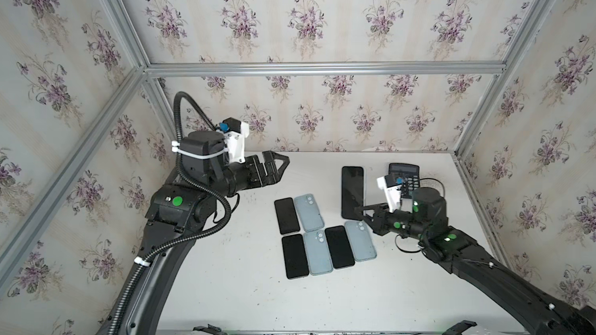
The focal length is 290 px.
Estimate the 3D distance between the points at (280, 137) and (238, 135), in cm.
66.2
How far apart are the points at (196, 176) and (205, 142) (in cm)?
5.8
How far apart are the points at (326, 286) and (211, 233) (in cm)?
53.8
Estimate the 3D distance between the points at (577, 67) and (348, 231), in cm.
77.7
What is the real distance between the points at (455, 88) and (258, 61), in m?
0.73
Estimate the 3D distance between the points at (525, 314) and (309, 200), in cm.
72.5
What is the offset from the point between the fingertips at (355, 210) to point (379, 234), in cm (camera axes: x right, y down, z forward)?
4.5, 4.8, -9.1
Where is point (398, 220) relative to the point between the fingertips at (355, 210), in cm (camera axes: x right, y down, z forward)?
8.7, 1.5, -9.4
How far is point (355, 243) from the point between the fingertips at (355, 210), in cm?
21.8
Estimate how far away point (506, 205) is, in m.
1.04
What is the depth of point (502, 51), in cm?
96.8
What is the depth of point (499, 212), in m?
1.06
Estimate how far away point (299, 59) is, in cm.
101.2
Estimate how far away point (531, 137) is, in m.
0.91
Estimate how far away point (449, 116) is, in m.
1.17
